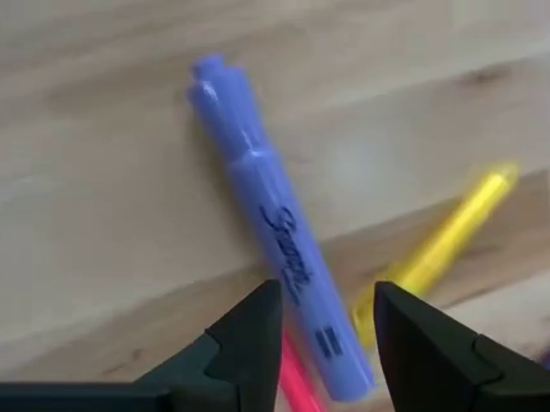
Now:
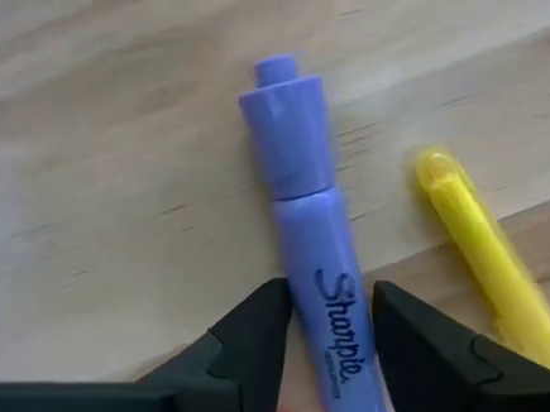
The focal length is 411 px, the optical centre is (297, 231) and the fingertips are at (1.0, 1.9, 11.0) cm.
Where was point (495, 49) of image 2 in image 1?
[420, 85]
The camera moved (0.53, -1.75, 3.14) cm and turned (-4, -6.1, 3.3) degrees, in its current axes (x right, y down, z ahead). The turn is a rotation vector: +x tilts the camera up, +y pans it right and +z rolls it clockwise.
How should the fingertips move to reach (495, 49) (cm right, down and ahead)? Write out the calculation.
Same point in image 1: (420, 85)
Lens distortion: small
With the camera's turn undone = (420, 85) rotated by (4, 6.1, -3.3) degrees = (464, 37)
Parallax in x = 464 − 495 = -31 px
Pixels from centre = 464 − 297 = 167 px
Depth = (focal length × move right − pixels from centre × move ahead) ÷ parallax = (411 × 0.53 − 167 × 3.14) ÷ (-31) = (217.83 − 524.38) ÷ (-31) = -306.55 ÷ (-31) = 9.9 cm
Right of the camera = (x − centre x) × depth ÷ focal length = (495 − 297) × 9.9 ÷ 411 = 4.8 cm
Down from the camera = (y − centre y) × depth ÷ focal length = (49 − 231) × 9.9 ÷ 411 = -4.4 cm
From the fingertips = (right, down, depth) − fingertips = (4.8, -4.4, 9.9) − (1.0, 1.9, 11.0) = (3.8, -6.3, -1.1) cm
Would the fingertips close on that exact spot? no
